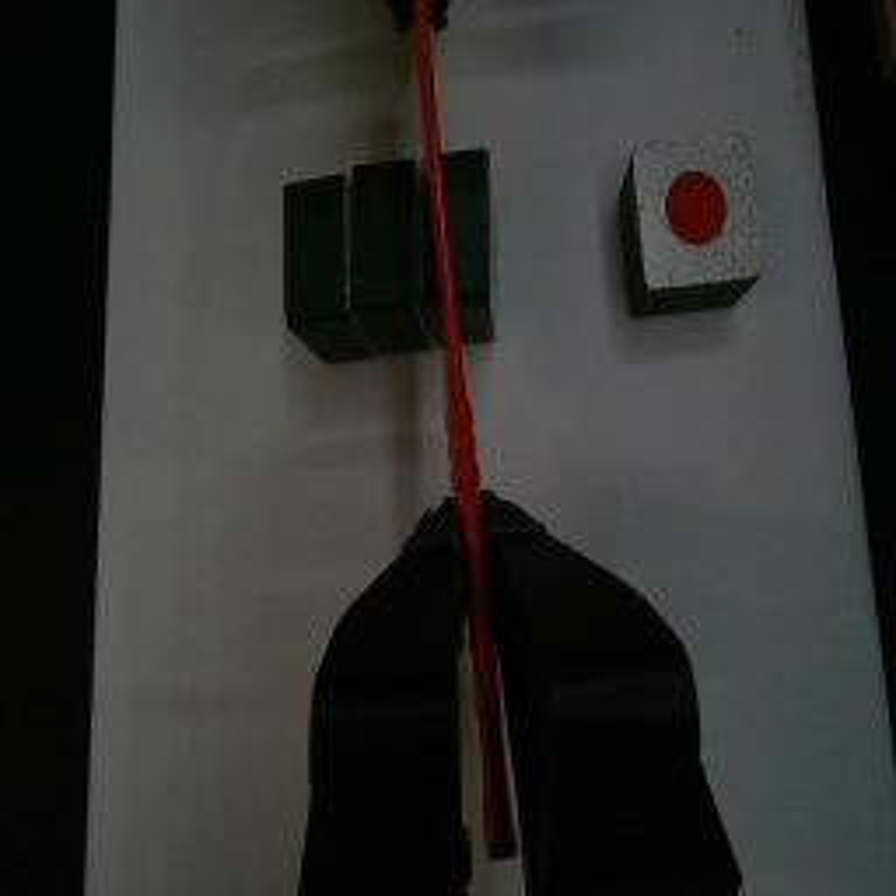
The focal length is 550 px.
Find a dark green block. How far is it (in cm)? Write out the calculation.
Location: (316, 211)
Endpoints: (284, 276), (347, 267)
Span in the image = sqrt((347 - 284)^2 + (276 - 267)^2) = 64 px
Physical span: about 1.9 cm
Distance = focal length * physical span / span in the image = 550 * 1.9 / 64 = 16.3 cm
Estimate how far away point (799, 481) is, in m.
0.176
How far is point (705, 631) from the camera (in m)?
0.175
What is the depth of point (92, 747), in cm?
19.6
